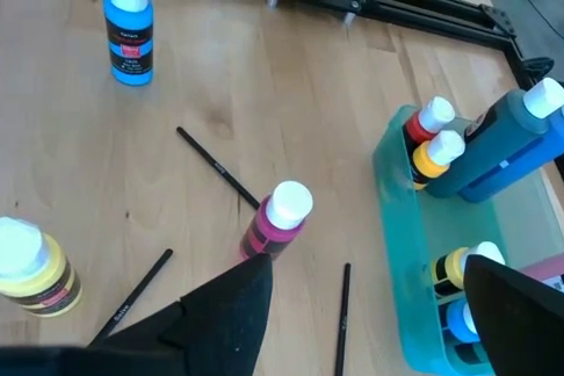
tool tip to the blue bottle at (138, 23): 28.9 centimetres
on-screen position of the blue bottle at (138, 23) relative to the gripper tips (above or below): above
